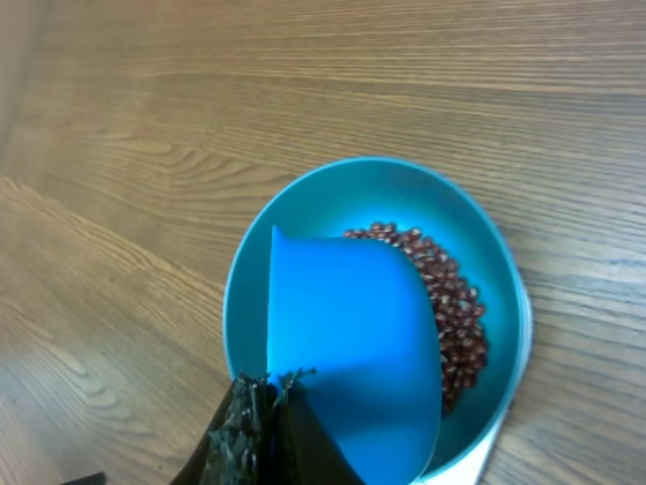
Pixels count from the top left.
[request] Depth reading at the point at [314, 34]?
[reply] 40.9 centimetres
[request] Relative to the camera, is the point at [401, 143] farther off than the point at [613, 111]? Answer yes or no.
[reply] yes
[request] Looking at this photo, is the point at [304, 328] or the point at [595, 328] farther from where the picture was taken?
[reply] the point at [595, 328]
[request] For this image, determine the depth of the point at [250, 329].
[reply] 27.5 centimetres
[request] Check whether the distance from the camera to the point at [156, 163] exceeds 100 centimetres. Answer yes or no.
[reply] no
